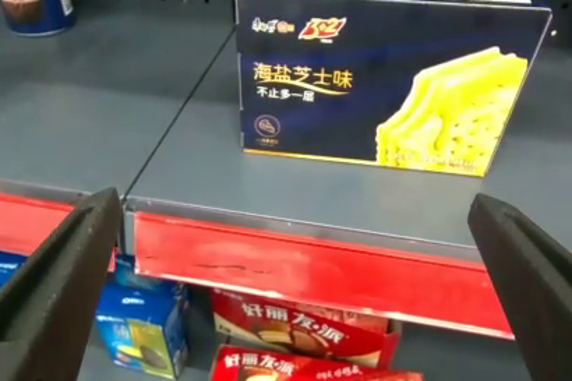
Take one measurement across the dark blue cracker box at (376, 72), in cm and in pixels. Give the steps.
True size ≈ 17.2 cm
Edges: (239, 72), (529, 72)
Apparent size = 529 − 239 = 290 px
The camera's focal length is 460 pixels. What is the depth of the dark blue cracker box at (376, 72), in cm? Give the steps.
Depth = focal length × true size / apparent size = 460 × 17.2 / 290 = 27.3 cm
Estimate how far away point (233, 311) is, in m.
0.64
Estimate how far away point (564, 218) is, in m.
0.28
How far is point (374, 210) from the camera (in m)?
0.28
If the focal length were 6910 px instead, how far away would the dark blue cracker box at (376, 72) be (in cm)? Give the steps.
Depth = focal length × true size / apparent size = 6910 × 17.2 / 290 = 409.8 cm
